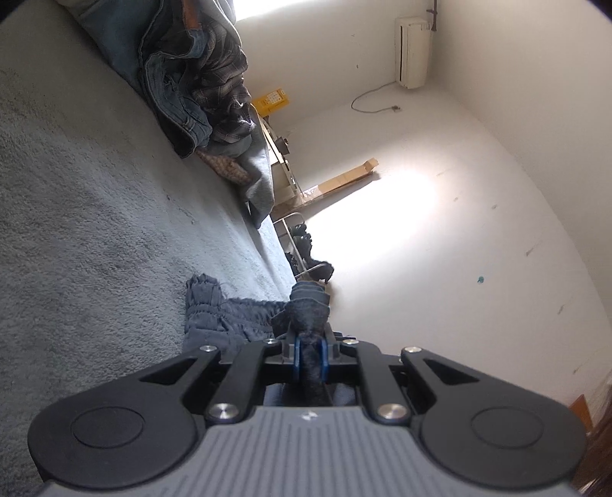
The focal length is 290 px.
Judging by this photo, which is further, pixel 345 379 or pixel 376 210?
pixel 376 210

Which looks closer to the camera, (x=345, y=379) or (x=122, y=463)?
(x=122, y=463)

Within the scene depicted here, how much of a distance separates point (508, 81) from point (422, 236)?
1.598 metres

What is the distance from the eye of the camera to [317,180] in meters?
2.271

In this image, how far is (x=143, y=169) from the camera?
20.5 centimetres

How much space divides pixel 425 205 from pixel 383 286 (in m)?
0.734

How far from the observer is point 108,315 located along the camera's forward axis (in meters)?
0.107

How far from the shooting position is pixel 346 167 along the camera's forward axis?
2.274 meters

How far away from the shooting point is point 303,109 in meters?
2.399

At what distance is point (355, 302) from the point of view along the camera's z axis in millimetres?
1891

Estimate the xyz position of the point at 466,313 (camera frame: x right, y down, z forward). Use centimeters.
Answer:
(108.7, 36.3, 171.6)

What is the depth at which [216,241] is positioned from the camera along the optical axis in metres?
0.320

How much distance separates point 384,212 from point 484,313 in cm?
105.0

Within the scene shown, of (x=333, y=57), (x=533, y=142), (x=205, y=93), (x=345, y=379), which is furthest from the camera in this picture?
(x=333, y=57)

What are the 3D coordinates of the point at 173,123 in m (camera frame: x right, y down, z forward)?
(-0.185, -0.189, 0.327)

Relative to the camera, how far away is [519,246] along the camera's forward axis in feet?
5.793

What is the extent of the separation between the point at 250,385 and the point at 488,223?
2.328m

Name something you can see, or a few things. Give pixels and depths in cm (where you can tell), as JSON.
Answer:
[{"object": "dark navy garment", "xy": [230, 317]}, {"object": "grey blanket", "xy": [96, 229], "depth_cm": 12.1}]
